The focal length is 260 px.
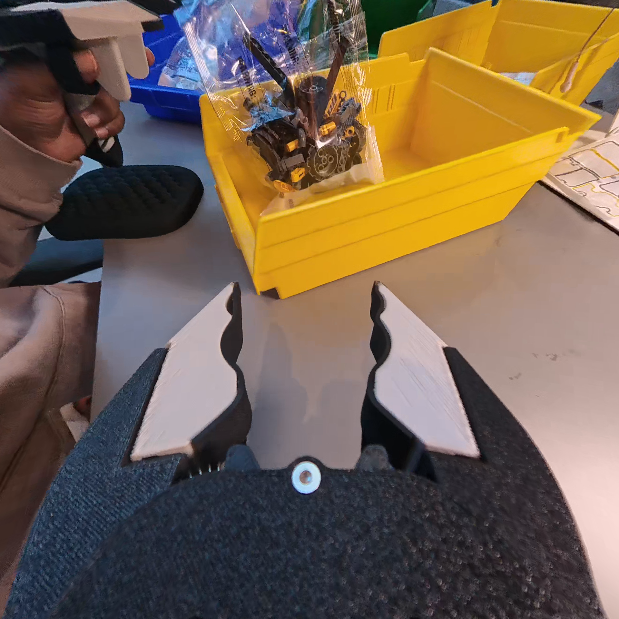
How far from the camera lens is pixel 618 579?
138mm

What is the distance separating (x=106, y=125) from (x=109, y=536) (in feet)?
1.172

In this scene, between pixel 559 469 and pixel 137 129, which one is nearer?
pixel 559 469

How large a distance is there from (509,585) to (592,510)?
19.5 cm

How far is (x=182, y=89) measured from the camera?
1.340ft

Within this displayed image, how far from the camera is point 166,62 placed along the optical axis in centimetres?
48.5

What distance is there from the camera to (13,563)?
0.489 ft

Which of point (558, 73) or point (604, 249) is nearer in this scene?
point (604, 249)

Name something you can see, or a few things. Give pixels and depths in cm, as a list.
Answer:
- yellow bin (385,214): 19.6 cm

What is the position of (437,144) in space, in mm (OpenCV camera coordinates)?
(163, -210, 330)

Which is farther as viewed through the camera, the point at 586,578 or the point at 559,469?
the point at 559,469

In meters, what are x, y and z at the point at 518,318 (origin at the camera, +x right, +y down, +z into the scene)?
(0.181, 0.007, 0.225)

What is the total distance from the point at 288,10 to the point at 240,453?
334 millimetres

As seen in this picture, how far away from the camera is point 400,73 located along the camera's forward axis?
1.007 feet

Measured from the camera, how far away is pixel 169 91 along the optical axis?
0.410 meters

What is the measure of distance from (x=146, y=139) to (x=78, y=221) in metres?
0.228

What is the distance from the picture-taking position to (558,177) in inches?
12.49

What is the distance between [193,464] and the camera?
0.062m
